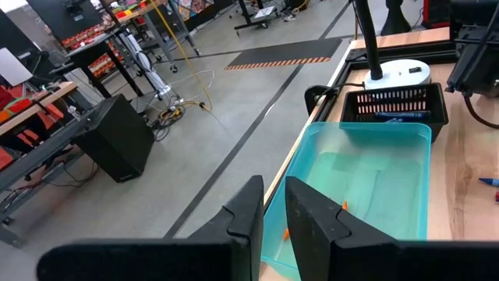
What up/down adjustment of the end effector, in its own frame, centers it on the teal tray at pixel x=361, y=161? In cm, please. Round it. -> 12 centimetres down
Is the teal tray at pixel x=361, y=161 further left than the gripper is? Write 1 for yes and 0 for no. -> 0
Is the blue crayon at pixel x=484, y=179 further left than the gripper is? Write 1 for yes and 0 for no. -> 0
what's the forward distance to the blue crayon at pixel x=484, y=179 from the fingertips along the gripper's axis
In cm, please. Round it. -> 20 centimetres
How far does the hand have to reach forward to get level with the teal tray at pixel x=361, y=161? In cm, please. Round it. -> 30 centimetres
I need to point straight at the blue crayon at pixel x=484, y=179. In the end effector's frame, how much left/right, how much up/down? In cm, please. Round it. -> 30 centimetres right, 11 centimetres down
